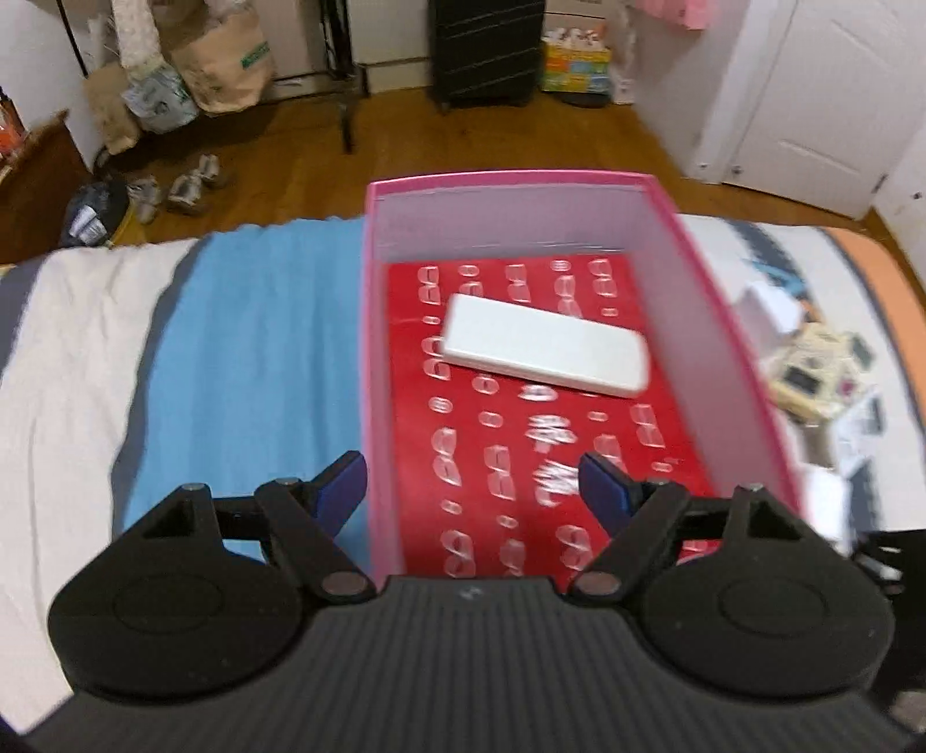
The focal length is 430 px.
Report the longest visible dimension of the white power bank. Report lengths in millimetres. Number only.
148

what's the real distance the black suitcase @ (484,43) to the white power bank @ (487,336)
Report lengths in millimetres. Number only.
1256

